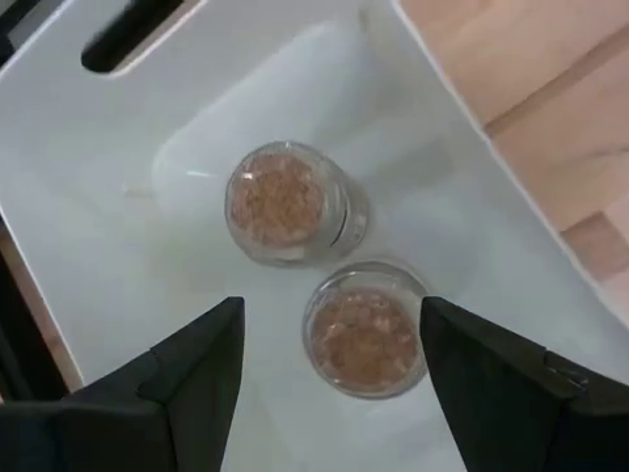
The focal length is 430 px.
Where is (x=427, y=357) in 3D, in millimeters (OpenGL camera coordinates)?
(27, -29, -104)

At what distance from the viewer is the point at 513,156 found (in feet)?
0.56

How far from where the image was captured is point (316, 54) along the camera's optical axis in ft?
0.61

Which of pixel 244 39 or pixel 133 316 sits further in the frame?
pixel 244 39

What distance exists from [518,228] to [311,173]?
92mm

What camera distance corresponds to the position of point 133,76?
15.9 centimetres

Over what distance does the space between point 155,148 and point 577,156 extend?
0.18m

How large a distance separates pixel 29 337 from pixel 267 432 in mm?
142

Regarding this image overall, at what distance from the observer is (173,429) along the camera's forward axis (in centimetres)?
6.1

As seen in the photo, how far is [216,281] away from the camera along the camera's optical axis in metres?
0.20

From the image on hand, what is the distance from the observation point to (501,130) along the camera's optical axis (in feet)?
0.56

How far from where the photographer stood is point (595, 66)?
0.532 feet

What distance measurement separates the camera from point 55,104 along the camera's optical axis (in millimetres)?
148

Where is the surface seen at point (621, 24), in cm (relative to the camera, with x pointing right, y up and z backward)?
(11.2, 7.8, -16.0)

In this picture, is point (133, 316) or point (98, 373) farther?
point (133, 316)

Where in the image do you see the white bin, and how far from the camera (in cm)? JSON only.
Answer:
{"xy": [109, 249], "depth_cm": 15.9}

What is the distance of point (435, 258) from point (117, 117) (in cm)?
14.1

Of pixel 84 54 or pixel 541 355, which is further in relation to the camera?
pixel 84 54
